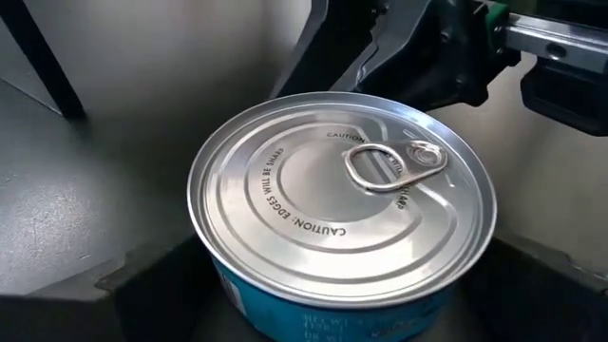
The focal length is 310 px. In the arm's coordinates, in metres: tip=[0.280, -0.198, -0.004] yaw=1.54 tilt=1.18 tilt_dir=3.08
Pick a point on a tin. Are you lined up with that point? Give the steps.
Tin: pixel (340, 256)
Where the gripper would land if it went straight down: (335, 227)
Error right in the picture ~ -0.004 m
Error up in the picture ~ -0.029 m
Picture right, in the arm's axes = (cos(yaw), sin(yaw)) = (cos(1.54), sin(1.54)) = (0.031, 1.000)
Picture up, in the arm's axes = (-sin(yaw), cos(yaw)) = (-1.000, 0.031)
Move = error right * picture right + error up * picture up = -0.004 * (0.031, 1.000) + (-0.029) * (-1.000, 0.031) = (0.029, -0.005) m
New position = tip + move = (0.280, -0.198) + (0.029, -0.005) = (0.309, -0.203) m
Distance to move = sqrt(0.029**2 + (-0.005)**2) = 0.029 m
Lined up (within 0.02 m)? 0.029 >= 0.02, so no
